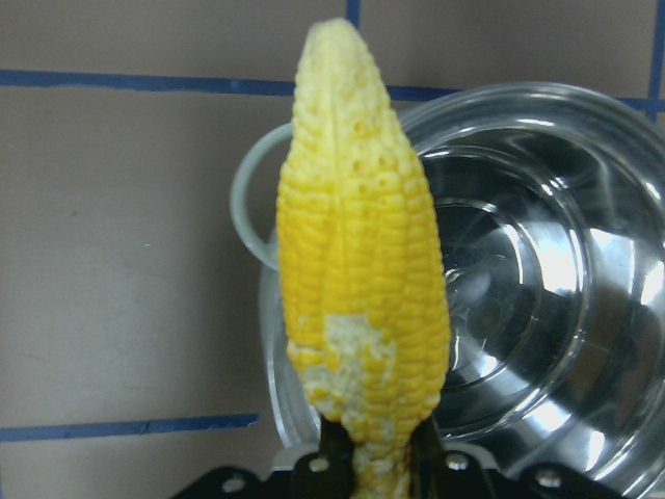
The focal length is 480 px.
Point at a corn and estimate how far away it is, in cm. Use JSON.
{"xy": [361, 276], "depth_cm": 11.8}
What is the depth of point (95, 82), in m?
0.32
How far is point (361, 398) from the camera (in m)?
0.12
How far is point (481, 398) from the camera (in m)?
0.34
